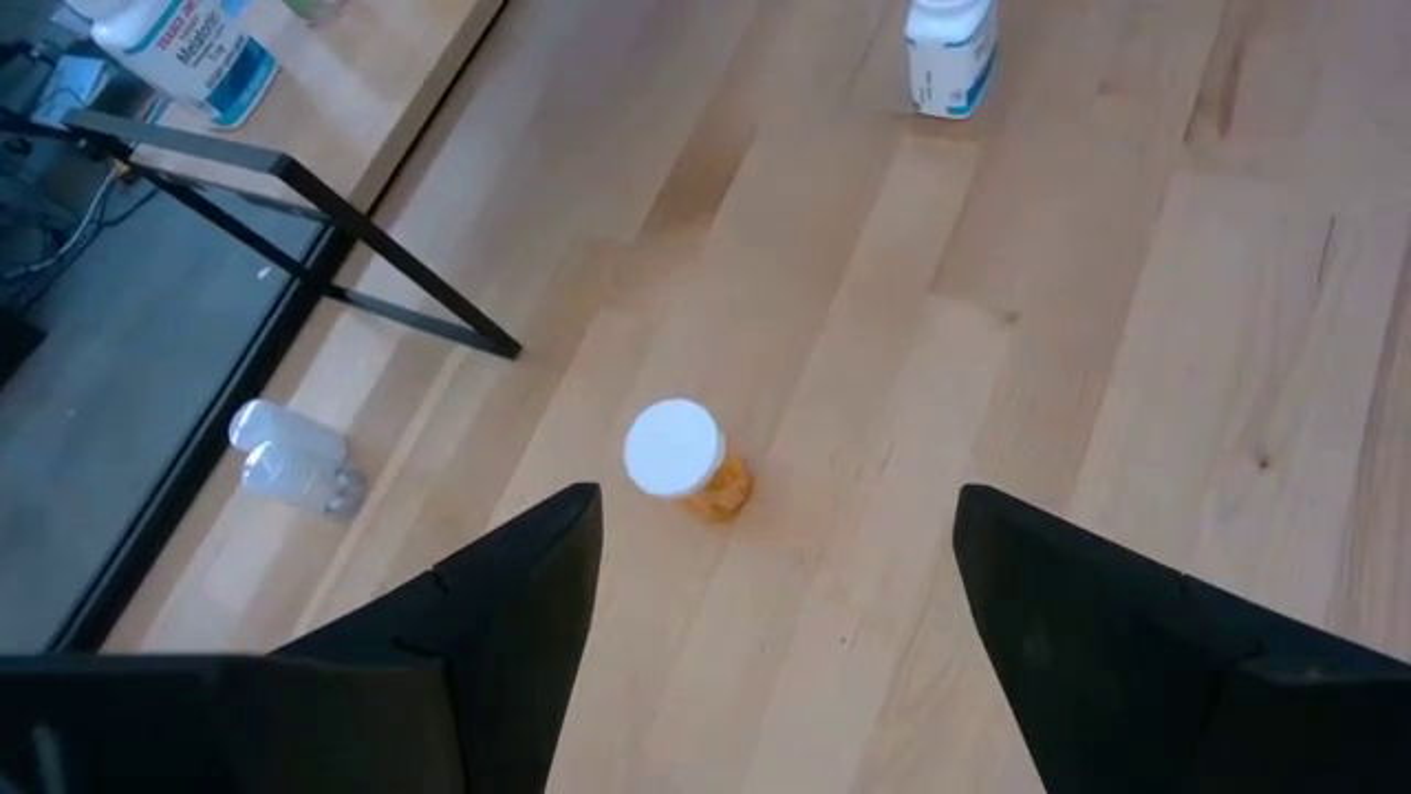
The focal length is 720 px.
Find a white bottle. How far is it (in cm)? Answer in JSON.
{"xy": [953, 31], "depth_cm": 36.1}
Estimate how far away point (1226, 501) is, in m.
0.295
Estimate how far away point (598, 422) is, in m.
0.414
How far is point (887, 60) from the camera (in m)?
0.449
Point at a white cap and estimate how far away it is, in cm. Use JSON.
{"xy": [673, 451], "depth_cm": 31.6}
